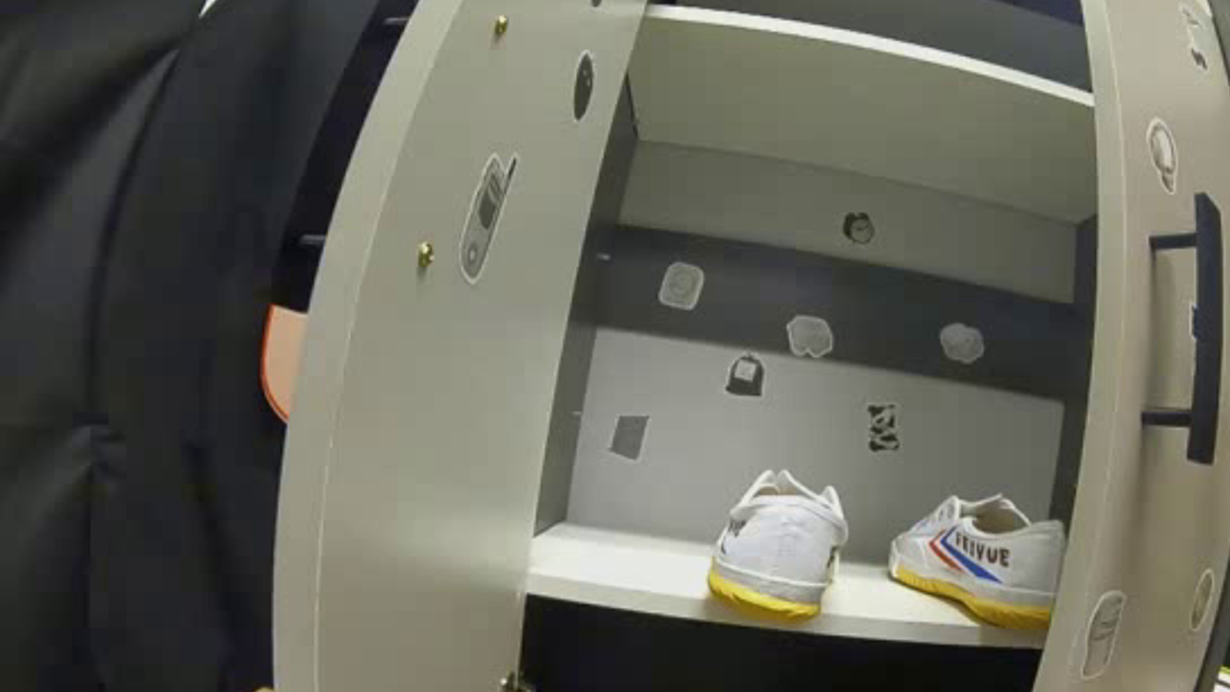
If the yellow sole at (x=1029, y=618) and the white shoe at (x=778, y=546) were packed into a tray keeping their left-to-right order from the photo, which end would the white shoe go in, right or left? Left.
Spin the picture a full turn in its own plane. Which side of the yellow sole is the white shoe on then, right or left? Left.
